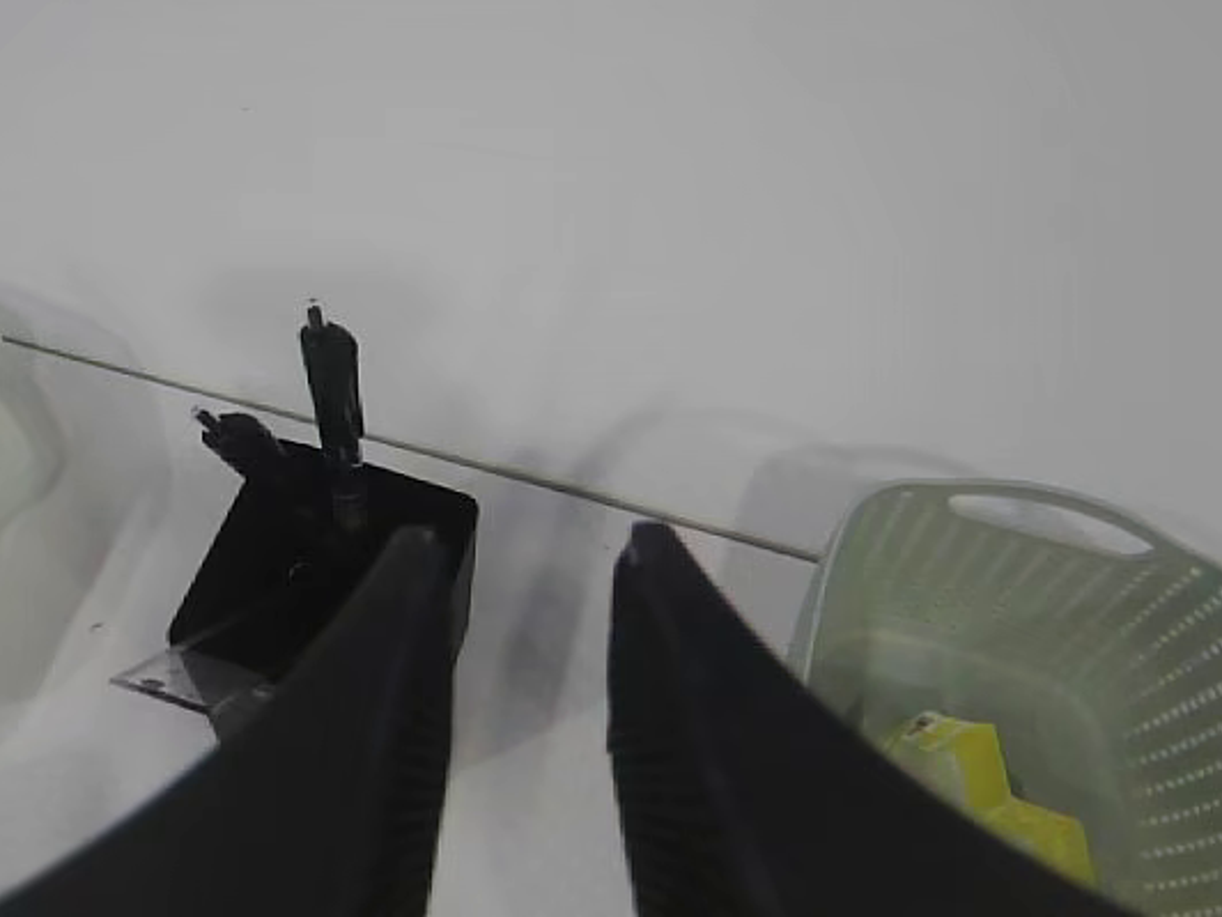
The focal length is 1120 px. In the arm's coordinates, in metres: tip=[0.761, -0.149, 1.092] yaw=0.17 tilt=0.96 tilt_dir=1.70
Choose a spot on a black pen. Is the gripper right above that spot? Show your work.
Black pen: at (331, 352)
Spot straight below the gripper: (462, 855)
Error right in the picture ≈ -0.043 m
Error up in the picture ≈ 0.120 m
Picture right, in the arm's axes = (cos(yaw), sin(yaw)) = (cos(0.17), sin(0.17)) = (0.986, 0.169)
Picture up, in the arm's axes = (-sin(yaw), cos(yaw)) = (-0.169, 0.986)
Move = error right · picture right + error up · picture up = -0.043 · (0.986, 0.169) + 0.120 · (-0.169, 0.986) = (-0.063, 0.111) m
New position = tip + move = (0.761, -0.149) + (-0.063, 0.111) = (0.698, -0.038) m
Distance to move = √((-0.063)² + 0.111²) = 0.128 m
Lined up (within 0.02 m)? 0.128 ≥ 0.02, so no
